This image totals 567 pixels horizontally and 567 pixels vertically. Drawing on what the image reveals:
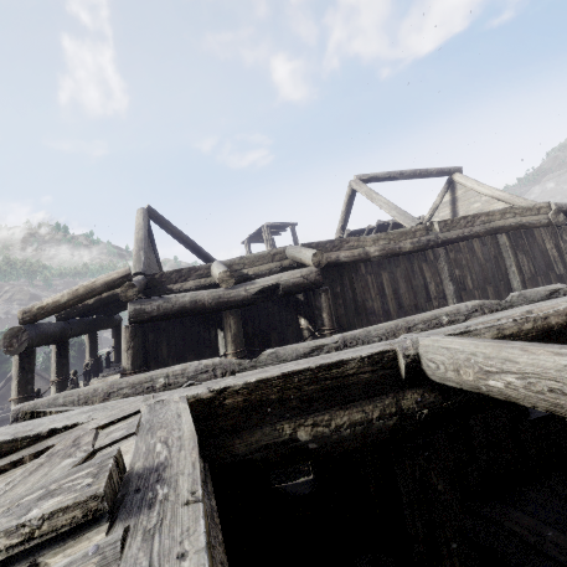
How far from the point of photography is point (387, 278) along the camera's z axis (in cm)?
1247

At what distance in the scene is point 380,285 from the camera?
12.4 meters

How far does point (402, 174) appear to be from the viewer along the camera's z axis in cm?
1790

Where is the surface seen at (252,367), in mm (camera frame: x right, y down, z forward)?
(-444, 1171, 5621)

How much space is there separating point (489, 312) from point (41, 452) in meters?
6.36

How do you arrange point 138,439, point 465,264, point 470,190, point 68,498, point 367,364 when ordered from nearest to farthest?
point 68,498 < point 138,439 < point 367,364 < point 465,264 < point 470,190

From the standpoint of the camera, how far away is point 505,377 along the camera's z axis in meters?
2.87

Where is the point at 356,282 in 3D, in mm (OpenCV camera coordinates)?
(2215, -59, 12224)

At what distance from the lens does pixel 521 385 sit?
9.02 feet

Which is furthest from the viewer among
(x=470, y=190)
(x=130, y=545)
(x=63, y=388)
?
(x=470, y=190)

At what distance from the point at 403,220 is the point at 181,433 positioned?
42.1 feet

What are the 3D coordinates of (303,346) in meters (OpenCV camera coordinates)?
(0.28, 0.91, 5.88)

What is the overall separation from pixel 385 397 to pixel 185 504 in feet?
8.45

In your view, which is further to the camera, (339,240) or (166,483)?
(339,240)

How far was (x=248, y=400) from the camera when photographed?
3.51 m

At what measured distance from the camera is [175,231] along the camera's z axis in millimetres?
16442

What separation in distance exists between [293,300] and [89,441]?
9.25 m

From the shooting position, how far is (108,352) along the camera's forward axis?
17661 millimetres

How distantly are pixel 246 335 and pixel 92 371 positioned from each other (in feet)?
23.2

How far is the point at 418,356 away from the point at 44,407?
4.53 m

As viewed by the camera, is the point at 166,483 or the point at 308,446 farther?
the point at 308,446

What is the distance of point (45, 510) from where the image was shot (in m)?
1.58
